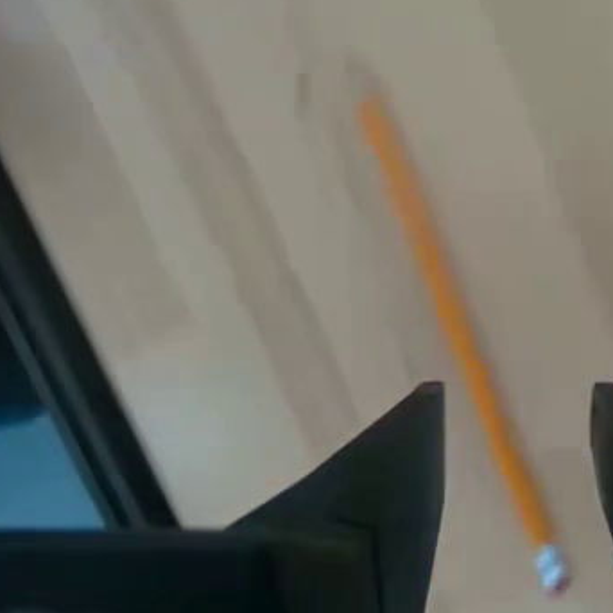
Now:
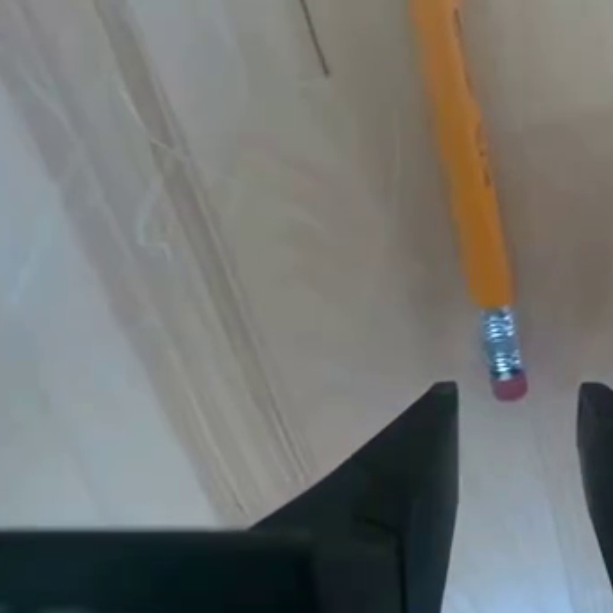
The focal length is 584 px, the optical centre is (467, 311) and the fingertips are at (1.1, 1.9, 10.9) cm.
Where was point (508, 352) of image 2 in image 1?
[558, 571]
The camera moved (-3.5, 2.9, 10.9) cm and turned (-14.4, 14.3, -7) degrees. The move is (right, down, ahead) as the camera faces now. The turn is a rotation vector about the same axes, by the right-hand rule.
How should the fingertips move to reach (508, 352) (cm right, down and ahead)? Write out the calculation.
Same point in image 1: (558, 571)
Lens distortion: small
Without the rotation = (558, 571) rotated by (14.4, -14.3, 7) degrees = (388, 409)
Shift in x = 388 − 508 = -120 px
Pixels from centre = 388 − 467 = -79 px
Depth = (focal length × move right − pixels from centre × move ahead) / shift = (584 × (-3.5) − (-79) × 10.9) / (-120) = (-2044 − (-861.1)) / (-120) = -1182.9 / (-120) = 9.9 cm
Right of the camera = (x − centre x) × depth / focal length = (508 − 467) × 9.9 / 584 = 0.7 cm
Down from the camera = (y − centre y) × depth / focal length = (352 − 311) × 9.9 / 584 = 0.7 cm
From the fingertips = (right, down, depth) − fingertips = (0.7, 0.7, 9.9) − (1.1, 1.9, 10.9) = (-0.4, -1.2, -1.0) cm
Between the fingers? maybe
